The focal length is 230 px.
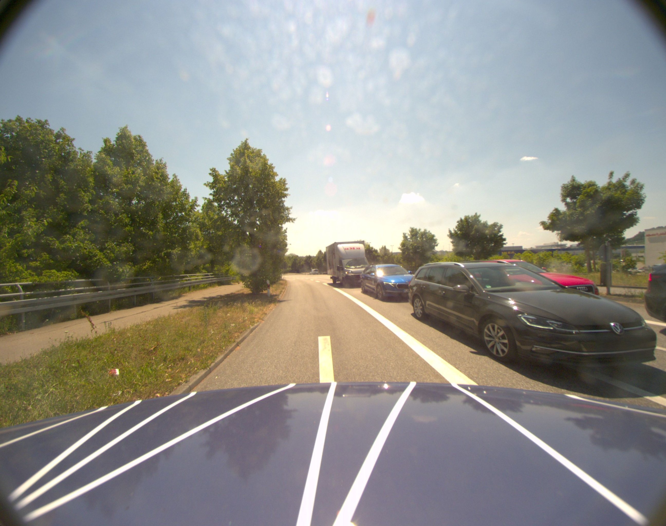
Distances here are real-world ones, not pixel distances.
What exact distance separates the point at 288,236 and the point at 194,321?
18103 millimetres

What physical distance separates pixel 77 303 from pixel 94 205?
457 centimetres

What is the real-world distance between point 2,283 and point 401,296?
11.7 metres

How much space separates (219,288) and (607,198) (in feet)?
100

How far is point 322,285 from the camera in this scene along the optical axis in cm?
2031

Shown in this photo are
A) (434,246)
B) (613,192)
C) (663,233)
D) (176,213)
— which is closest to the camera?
(176,213)

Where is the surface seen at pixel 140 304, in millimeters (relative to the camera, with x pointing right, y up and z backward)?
(-9065, -1804, -10941)

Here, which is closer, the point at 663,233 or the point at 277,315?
the point at 277,315

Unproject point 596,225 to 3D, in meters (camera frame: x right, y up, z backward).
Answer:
(20.21, 3.10, -18.01)

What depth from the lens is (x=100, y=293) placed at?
28.5 ft

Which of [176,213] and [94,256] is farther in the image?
[176,213]

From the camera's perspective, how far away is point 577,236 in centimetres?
1969

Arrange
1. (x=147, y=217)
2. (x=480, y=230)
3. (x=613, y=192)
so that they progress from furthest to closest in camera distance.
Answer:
(x=480, y=230)
(x=613, y=192)
(x=147, y=217)

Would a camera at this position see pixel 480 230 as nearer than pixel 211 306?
No

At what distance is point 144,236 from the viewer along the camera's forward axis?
35.1 ft

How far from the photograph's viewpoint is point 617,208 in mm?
17380

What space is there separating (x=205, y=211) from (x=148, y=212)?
1178 cm

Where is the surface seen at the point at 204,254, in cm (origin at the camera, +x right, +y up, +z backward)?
(-1162, 97, -2085)

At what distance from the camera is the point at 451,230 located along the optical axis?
3521 cm

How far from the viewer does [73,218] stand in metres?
8.99

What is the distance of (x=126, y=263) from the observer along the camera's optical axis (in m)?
10.6

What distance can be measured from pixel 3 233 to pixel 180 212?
22.3 feet

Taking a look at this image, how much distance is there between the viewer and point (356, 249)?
17204 millimetres
